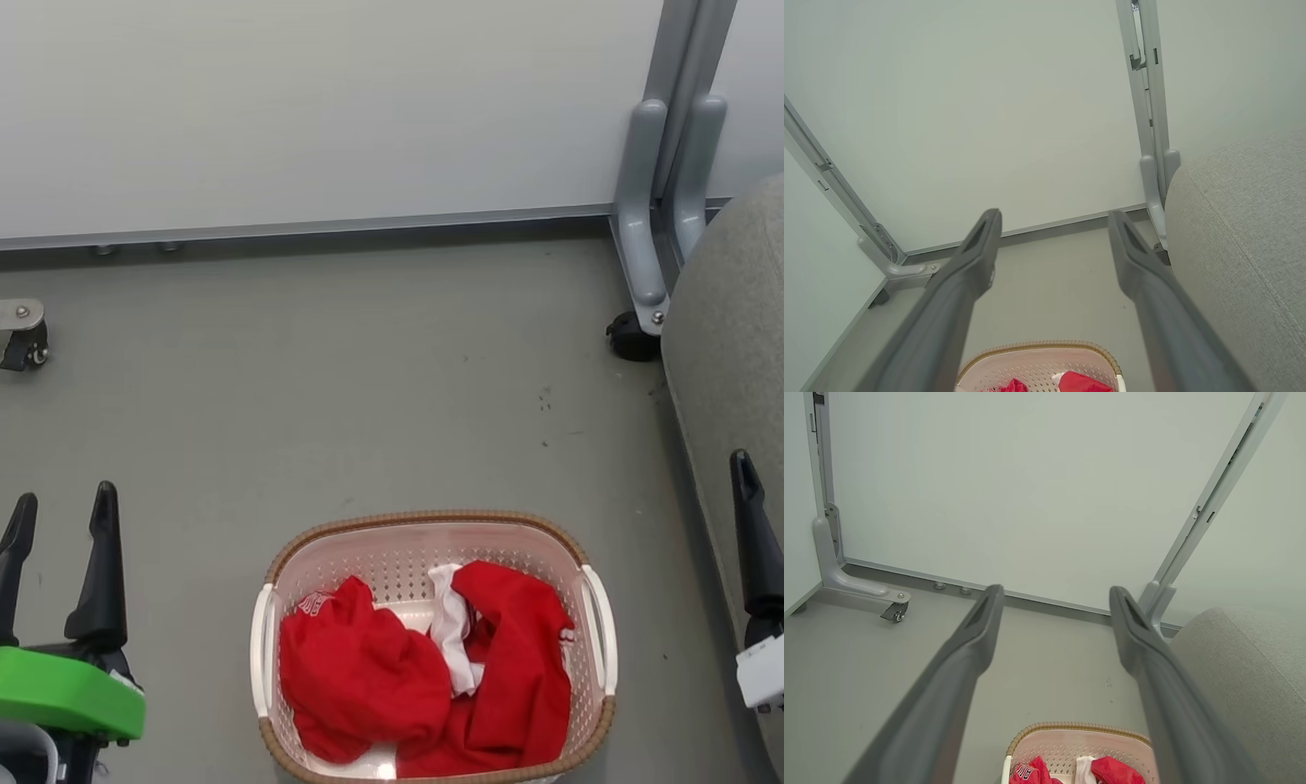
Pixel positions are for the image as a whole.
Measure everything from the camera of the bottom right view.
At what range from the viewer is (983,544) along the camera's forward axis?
30.32 inches

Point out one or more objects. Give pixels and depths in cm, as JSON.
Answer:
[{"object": "basket", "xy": [1080, 734], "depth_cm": 48.5}, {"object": "clothing", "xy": [1113, 771], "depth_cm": 46.8}]

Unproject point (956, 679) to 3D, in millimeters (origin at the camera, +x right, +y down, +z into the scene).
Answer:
(-23, 24, 72)

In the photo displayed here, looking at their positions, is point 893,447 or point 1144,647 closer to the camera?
point 1144,647

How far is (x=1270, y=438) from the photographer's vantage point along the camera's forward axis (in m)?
0.649

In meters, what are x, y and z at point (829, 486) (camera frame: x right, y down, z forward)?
(-0.543, -0.255, 0.647)

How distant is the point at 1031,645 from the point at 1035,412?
61.6 centimetres

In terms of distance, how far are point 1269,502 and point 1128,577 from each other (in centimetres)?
46.2

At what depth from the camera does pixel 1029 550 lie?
2.595 ft

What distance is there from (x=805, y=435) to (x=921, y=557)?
1.220 ft

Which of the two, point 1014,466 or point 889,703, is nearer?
point 889,703

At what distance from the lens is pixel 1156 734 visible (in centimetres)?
6.6

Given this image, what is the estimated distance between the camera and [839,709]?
524 mm

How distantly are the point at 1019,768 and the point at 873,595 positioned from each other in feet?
1.805

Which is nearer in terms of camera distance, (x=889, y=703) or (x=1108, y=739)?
(x=1108, y=739)

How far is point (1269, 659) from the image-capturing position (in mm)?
495

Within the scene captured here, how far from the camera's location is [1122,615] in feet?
0.299

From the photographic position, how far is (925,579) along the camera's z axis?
915 millimetres
